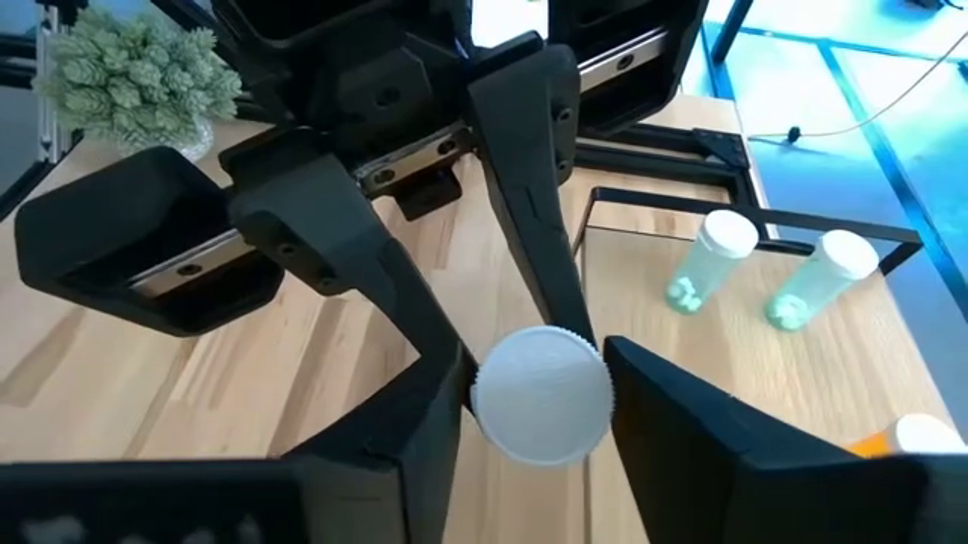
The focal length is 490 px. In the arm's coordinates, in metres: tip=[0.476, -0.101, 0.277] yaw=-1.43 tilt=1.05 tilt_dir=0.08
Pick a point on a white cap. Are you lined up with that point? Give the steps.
White cap: at (542, 395)
Spot straight below the gripper: (540, 354)
Offset right in the image ≈ -0.002 m
Offset up in the image ≈ -0.014 m
Image right, in the arm's axes = (cos(yaw), sin(yaw)) = (cos(-1.43), sin(-1.43)) = (0.140, -0.990)
Image up, in the arm's axes = (-sin(yaw), cos(yaw)) = (0.990, 0.140)
Move = offset right × image right + offset up × image up = -0.002 × (0.140, -0.990) + (-0.014) × (0.990, 0.140) = (-0.014, 0.000) m
Target = tip + move = (0.476, -0.101) + (-0.014, 0.000) = (0.462, -0.101) m
Length of the move = √((-0.014)² + 0.000²) = 0.014 m
Lined up (within 0.02 m)? 0.014 < 0.02, so yes
